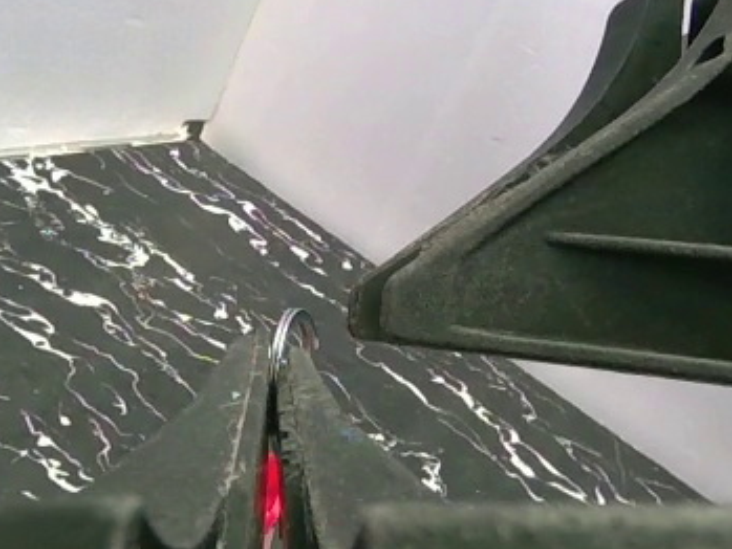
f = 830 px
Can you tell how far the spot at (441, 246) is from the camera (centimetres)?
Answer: 16.0 cm.
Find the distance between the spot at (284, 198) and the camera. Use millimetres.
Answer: 890 mm.
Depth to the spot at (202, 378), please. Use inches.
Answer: 20.8 in.
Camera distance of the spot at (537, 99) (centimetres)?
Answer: 75.4 cm.
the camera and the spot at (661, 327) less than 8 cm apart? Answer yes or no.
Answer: No.
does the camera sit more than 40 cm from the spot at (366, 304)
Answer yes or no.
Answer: No.
